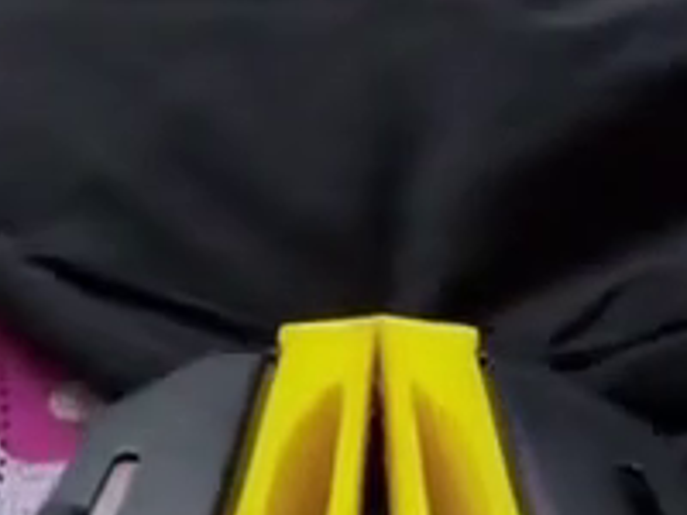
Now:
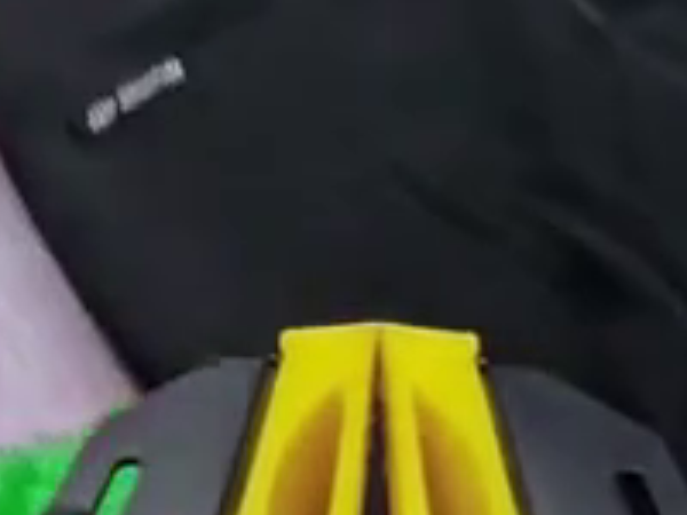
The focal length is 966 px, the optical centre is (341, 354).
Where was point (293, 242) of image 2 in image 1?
out of view
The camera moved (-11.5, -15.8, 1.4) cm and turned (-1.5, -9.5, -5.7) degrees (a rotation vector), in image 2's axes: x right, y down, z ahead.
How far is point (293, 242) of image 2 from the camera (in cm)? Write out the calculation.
Match in image 1: out of view, so can't triangulate
Depth by eye: about 31.4 cm
